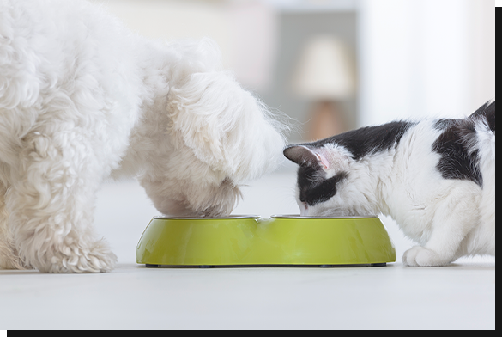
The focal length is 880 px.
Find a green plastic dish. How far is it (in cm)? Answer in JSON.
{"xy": [265, 241], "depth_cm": 116.0}
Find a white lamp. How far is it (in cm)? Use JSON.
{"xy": [325, 83], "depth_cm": 316.2}
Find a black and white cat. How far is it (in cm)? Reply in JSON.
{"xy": [409, 182], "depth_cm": 119.3}
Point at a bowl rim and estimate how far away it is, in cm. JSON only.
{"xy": [208, 217], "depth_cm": 117.1}
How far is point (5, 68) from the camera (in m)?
1.033
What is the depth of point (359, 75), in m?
3.158
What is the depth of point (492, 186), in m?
1.102
